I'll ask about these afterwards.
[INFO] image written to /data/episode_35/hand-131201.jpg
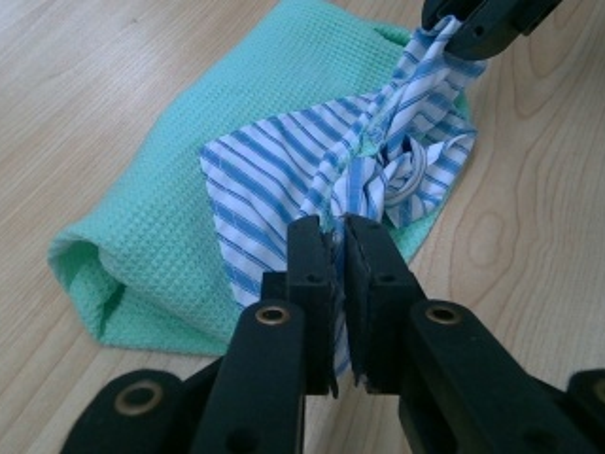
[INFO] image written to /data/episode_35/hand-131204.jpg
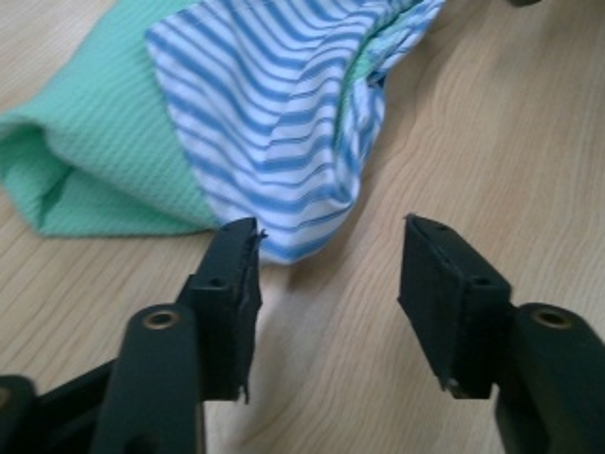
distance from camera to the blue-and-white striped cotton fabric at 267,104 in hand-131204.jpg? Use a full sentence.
From where the picture was taken, the blue-and-white striped cotton fabric at 267,104 in hand-131204.jpg is about 15.9cm away.

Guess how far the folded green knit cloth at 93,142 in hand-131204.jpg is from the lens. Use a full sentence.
The camera is separated from the folded green knit cloth at 93,142 in hand-131204.jpg by 12.5cm.

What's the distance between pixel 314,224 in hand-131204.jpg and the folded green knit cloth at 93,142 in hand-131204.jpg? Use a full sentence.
The distance separating pixel 314,224 in hand-131204.jpg and the folded green knit cloth at 93,142 in hand-131204.jpg is roughly 7.4cm.

